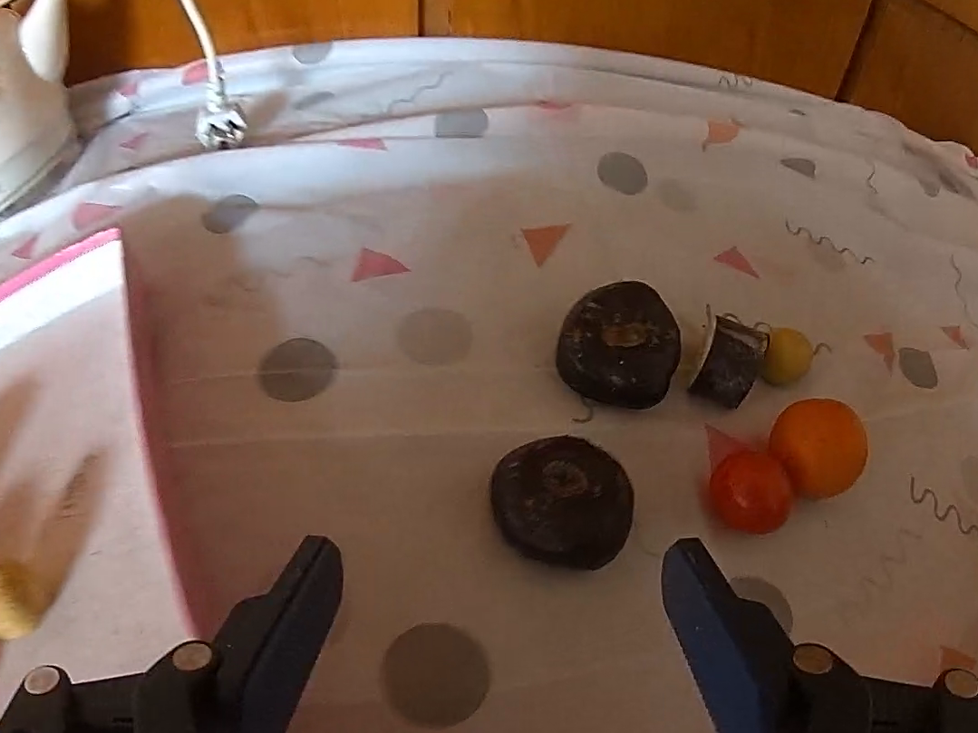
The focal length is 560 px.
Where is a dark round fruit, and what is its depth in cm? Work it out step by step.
Location: (561, 514)
Edge pixels: (490, 503), (634, 503)
Size in pixels = 634 - 490 = 144 px
Actual size: about 4.3 cm
Distance = focal length * actual size / size in pixels = 560 * 4.3 / 144 = 16.7 cm
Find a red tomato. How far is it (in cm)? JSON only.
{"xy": [750, 492], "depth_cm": 16.7}
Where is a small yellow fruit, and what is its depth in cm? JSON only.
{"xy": [787, 357], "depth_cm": 21.2}
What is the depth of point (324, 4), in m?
0.329
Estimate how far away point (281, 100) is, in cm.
34.0
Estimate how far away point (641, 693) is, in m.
0.143
